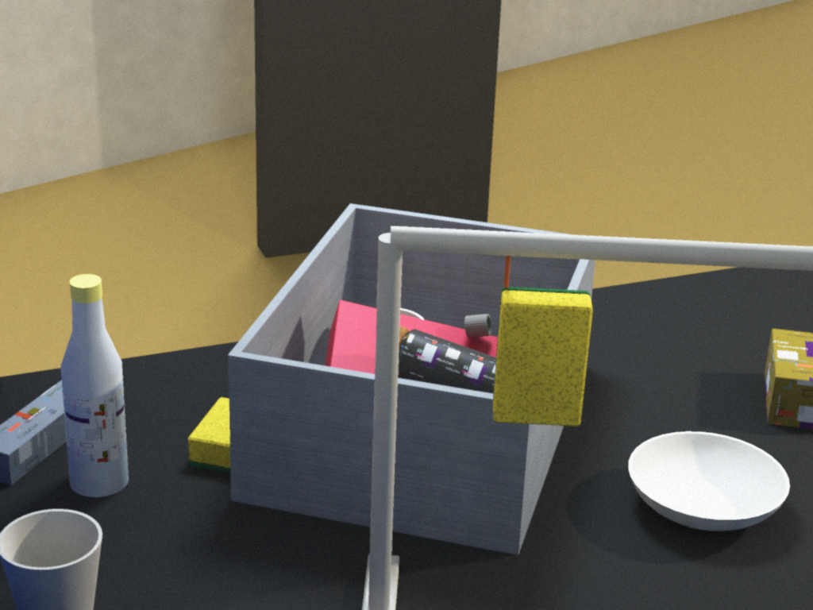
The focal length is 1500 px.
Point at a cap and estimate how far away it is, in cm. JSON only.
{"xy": [478, 326], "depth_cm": 162.5}
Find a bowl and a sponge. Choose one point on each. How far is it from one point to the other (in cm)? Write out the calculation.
Bowl: at (708, 480), depth ≈ 159.1 cm
Sponge: at (541, 356), depth ≈ 121.3 cm
Offset in the image plane ≈ 25.6 cm
Depth offset = 159.1 - 121.3 = 37.8 cm
Total distance = sqrt(offset in the image plane^2 + depth offset^2) = sqrt(25.6^2 + 37.8^2) = 45.7 cm
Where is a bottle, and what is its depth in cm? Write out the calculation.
Pixel: (93, 397)
Opposite edges: (62, 387), (122, 383)
Size in the image = sqrt((122 - 62)^2 + (387 - 383)^2) = 60 px
Physical size ≈ 5.9 cm
Distance = focal length * physical size / size in the image = 1500 * 5.9 / 60 = 147.5 cm
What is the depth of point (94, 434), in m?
1.499
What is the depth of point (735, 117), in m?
4.887
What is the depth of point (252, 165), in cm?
436.3
